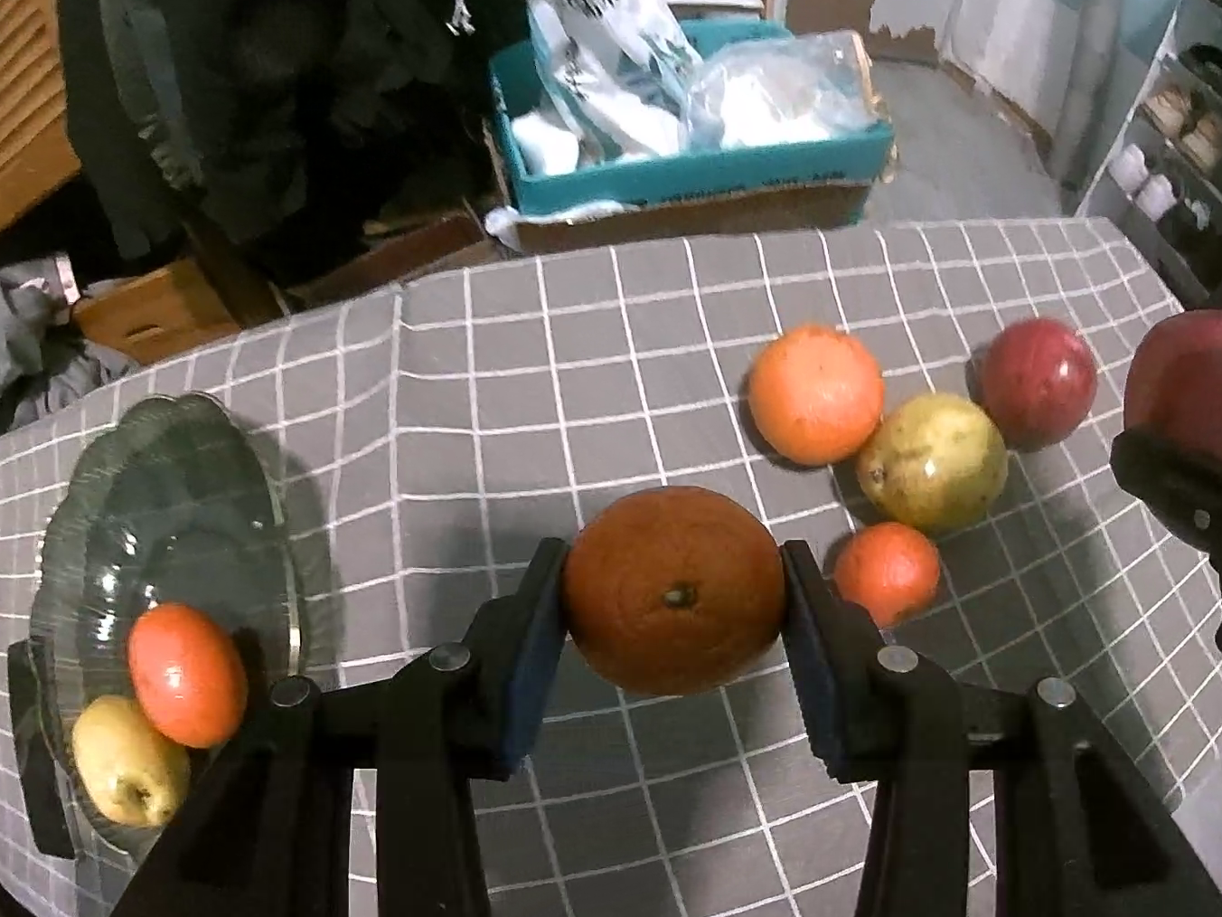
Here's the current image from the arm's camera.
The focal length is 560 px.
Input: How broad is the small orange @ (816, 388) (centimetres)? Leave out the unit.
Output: 6.0
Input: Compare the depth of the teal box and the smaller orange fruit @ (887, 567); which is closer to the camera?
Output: smaller orange fruit
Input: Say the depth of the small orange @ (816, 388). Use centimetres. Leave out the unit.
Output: 22.8
